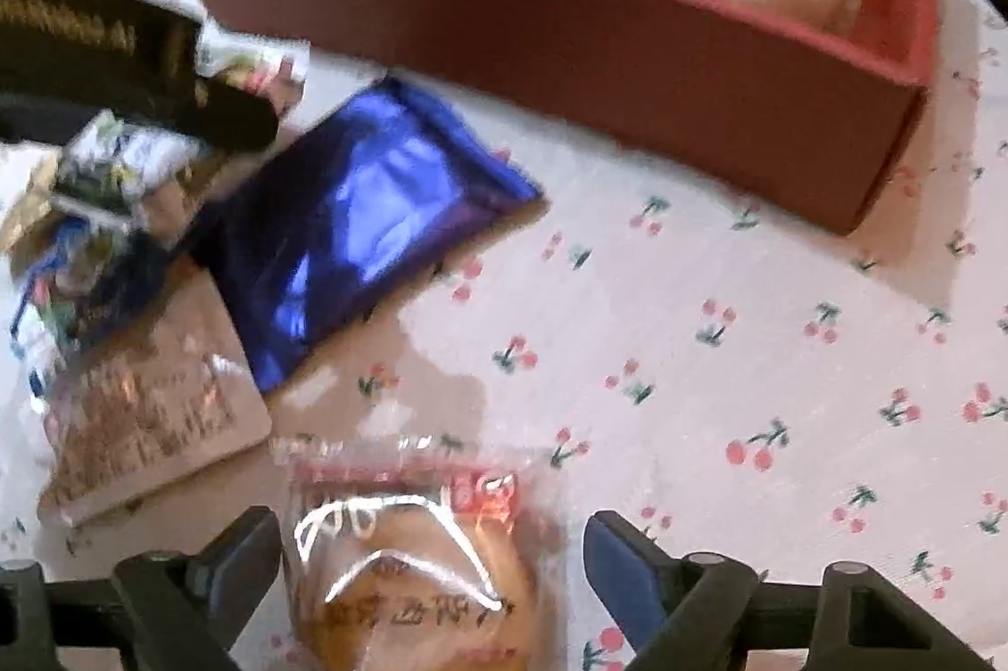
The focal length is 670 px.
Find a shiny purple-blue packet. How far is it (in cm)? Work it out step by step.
Location: (376, 192)
Endpoints: (226, 304), (469, 131)
Size in pixels = sqrt((469 - 226)**2 + (304 - 131)**2) = 298 px
Physical size ~ 9.8 cm
Distance = focal length * physical size / size in pixels = 670 * 9.8 / 298 = 22.0 cm
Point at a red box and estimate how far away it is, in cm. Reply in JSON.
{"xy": [788, 112], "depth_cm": 15.0}
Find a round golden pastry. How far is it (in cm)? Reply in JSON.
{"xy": [401, 635], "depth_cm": 12.3}
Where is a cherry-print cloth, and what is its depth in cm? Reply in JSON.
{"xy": [916, 394], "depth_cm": 15.6}
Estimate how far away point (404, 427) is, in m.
0.19
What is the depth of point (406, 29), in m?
0.21
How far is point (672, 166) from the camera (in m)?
0.20
